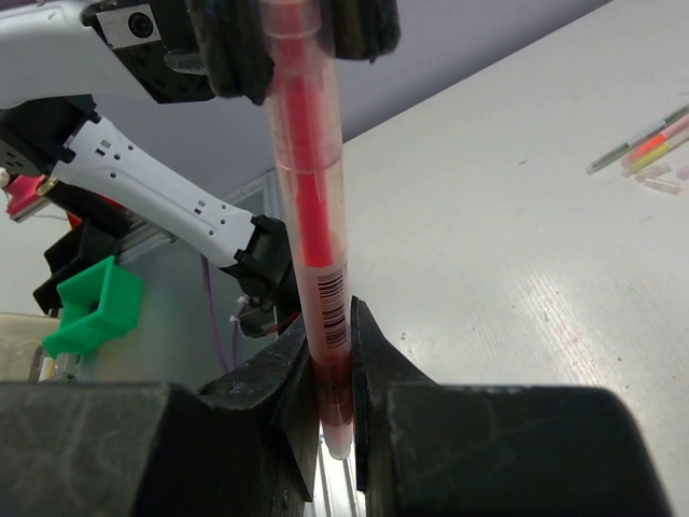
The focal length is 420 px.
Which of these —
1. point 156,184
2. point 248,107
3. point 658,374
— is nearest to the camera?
point 658,374

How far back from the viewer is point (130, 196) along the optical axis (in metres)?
0.424

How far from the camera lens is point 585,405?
0.034 metres

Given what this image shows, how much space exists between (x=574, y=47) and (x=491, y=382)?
0.517 m

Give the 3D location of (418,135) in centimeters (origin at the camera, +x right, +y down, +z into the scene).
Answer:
(10.5, -19.5, 68.1)

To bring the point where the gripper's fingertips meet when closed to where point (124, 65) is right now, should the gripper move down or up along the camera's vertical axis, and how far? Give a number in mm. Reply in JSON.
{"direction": "up", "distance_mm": 128}

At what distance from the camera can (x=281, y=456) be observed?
0.177ft

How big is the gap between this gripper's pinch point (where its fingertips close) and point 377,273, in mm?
432

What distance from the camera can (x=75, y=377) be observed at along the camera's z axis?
753 mm

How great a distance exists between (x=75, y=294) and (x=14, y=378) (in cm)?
71.5

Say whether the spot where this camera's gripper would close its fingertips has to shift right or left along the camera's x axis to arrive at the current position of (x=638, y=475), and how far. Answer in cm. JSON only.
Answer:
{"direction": "right", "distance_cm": 2.6}

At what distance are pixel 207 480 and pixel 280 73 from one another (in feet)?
0.149

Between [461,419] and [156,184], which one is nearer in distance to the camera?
[461,419]

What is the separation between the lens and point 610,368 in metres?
0.400

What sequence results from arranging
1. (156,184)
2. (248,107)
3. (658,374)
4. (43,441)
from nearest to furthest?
1. (43,441)
2. (658,374)
3. (156,184)
4. (248,107)

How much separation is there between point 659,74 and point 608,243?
0.260 meters

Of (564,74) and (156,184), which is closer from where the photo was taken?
(156,184)

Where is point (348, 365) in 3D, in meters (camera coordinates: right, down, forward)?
(-0.001, 0.022, 0.086)

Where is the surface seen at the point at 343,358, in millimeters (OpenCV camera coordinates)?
(-2, 22, 90)

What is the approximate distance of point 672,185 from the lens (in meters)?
0.461

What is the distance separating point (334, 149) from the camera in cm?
6.5

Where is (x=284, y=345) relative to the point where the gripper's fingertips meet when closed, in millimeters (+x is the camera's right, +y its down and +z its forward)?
(-10, 2, -51)

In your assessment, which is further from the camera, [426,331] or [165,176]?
[426,331]

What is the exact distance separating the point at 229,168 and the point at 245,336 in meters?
0.335

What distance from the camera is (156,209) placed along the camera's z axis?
1.440 ft

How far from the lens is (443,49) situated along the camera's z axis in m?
0.681

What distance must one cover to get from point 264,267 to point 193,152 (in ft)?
1.188
